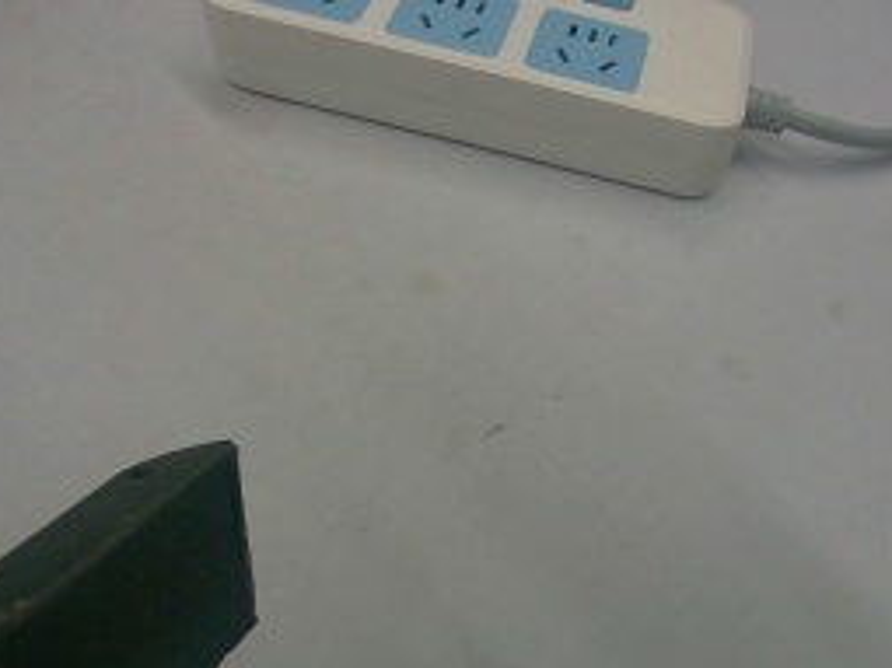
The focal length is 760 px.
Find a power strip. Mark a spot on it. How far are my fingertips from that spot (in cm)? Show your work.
Where the fingertips would meet: pixel (608, 463), depth: about 11.2 cm
Power strip: pixel (592, 85), depth: about 22.1 cm
Ahead = object depth - fingertip depth = 22.1 - 11.2 = 10.9 cm
Right of the fingertips: about 0.4 cm
Down from the fingertips: about -10.4 cm
Total distance = sqrt(ahead^2 + right^2 + down^2) = sqrt(10.9^2 + 0.4^2 + (-10.4)^2) = 15.1 cm
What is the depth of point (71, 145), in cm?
22.1
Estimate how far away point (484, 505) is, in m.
0.179
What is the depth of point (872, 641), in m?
0.174
